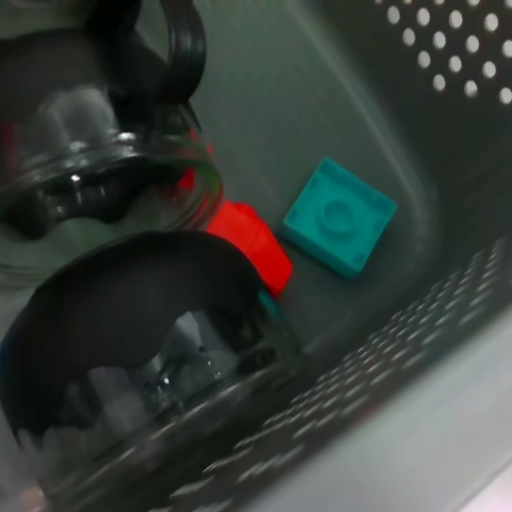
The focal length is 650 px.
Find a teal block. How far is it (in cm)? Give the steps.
Position in the image: (339, 217)
Endpoints: (313, 257), (364, 182)
Size in pixels = sqrt((364 - 313)^2 + (257 - 182)^2) = 91 px
True size ≈ 3.4 cm
Distance from the camera = focal length * true size / size in pixels = 650 * 3.4 / 91 = 24.3 cm
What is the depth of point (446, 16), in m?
0.216
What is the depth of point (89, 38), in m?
0.165
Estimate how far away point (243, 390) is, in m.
0.148
